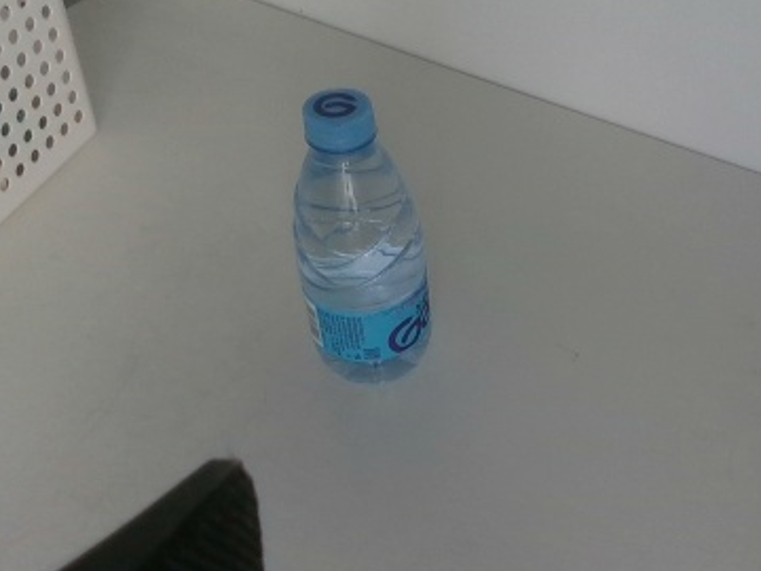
the blue cap lateral offset from jaws	Left: 3.3 in
claw tip to the bottle distance	13.5 in
gripper advance to level with the blue cap	12.9 in
